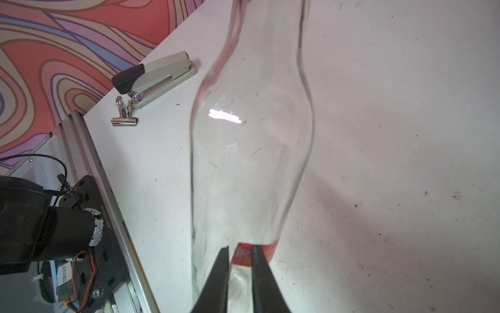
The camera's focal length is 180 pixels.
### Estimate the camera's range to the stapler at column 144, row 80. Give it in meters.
0.327 m.

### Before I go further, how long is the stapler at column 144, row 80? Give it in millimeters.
142 mm.

